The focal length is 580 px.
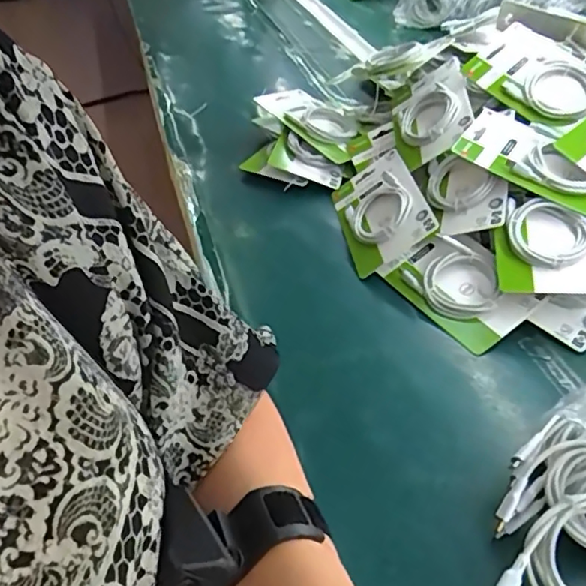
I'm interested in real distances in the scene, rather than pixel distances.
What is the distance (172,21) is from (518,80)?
123.8 cm

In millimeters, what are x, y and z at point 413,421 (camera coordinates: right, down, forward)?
(103, 109, 493)

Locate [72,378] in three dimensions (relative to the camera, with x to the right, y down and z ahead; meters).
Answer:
(-0.082, 0.032, 0.215)

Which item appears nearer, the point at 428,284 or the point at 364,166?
the point at 428,284

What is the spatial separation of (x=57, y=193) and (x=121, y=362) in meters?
0.09

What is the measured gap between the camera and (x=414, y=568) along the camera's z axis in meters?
0.41

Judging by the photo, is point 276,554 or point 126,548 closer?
point 126,548

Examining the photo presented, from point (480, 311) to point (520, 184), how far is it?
0.489 ft

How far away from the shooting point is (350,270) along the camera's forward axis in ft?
2.13

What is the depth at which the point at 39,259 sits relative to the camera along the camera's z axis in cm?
22.4

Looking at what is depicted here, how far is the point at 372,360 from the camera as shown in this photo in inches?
21.28

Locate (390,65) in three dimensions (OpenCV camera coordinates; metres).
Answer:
(0.134, -0.312, 0.804)

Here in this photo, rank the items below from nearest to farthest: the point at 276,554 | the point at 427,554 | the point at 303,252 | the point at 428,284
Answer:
the point at 276,554 < the point at 427,554 < the point at 428,284 < the point at 303,252

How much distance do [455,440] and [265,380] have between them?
21.9 cm

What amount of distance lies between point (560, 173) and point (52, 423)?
56.9 cm

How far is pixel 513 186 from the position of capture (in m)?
0.62

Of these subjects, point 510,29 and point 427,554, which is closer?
point 427,554

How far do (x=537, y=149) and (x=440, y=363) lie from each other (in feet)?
0.88

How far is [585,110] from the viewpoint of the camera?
2.166 feet

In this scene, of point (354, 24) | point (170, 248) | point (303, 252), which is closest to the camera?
point (170, 248)

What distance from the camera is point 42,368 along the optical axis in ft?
0.68

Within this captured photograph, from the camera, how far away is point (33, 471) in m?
0.21

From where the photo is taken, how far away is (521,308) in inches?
22.44
